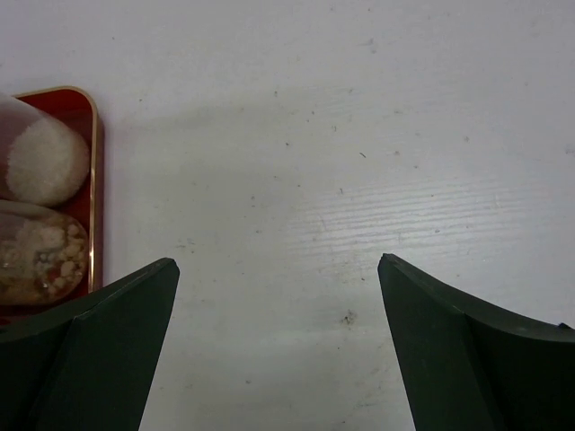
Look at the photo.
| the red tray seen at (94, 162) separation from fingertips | 6.4 inches. |
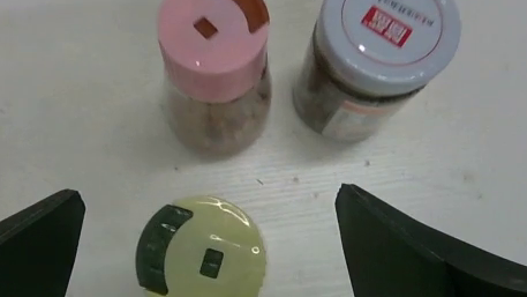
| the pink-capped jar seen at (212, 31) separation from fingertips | 2.8 inches. |
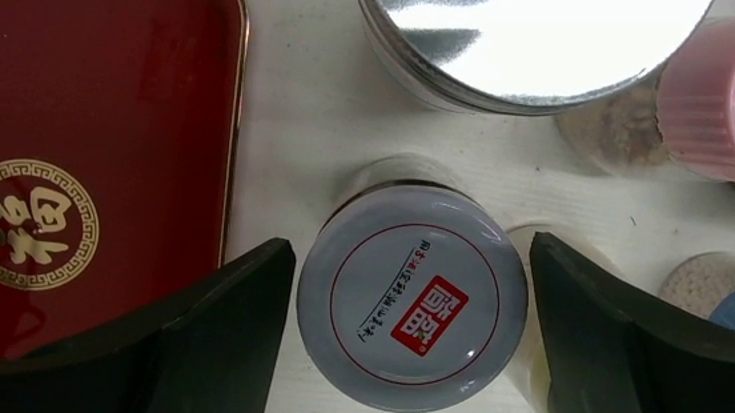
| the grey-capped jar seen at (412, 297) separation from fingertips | 0.7 inches. |
